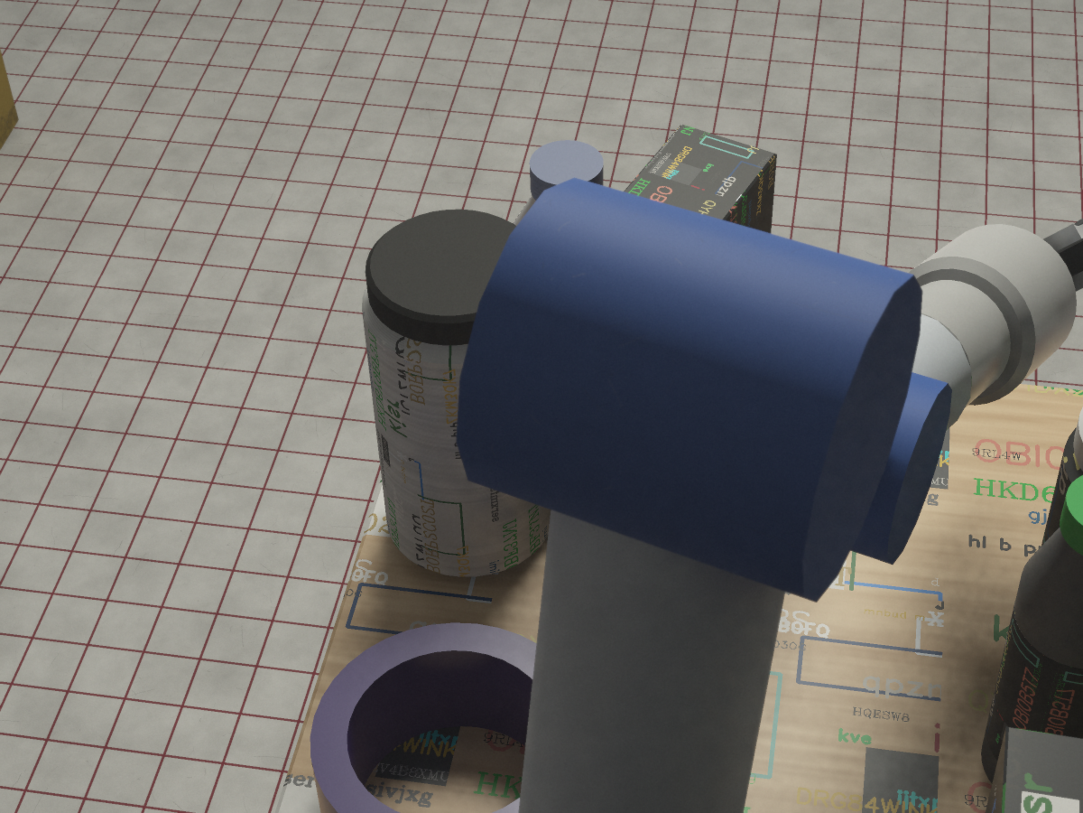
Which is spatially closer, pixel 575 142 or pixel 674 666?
pixel 674 666

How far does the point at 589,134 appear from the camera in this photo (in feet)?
6.761

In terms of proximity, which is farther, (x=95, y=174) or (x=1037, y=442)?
(x=95, y=174)

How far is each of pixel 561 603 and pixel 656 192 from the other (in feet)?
1.218

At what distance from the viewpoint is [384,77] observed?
2.144 meters

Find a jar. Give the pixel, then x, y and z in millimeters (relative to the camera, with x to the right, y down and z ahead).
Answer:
[421,395], at (-46, -4, 745)

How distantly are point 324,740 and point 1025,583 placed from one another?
0.843 ft

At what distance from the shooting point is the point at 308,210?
1.980 meters

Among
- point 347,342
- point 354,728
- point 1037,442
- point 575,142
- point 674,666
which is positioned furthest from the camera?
point 347,342

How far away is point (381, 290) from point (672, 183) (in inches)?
4.59

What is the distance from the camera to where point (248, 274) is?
191.0 cm

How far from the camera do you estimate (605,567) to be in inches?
14.19

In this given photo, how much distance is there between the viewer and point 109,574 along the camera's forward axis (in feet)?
5.366

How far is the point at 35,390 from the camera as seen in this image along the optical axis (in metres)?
1.798

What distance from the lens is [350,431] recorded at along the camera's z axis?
1.751 m

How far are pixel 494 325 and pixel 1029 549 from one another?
21.13 inches

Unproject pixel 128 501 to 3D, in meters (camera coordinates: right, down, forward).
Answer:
(-0.360, 0.083, 1.695)

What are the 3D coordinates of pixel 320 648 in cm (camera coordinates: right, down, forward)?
(-17.9, 19.6, 157.5)
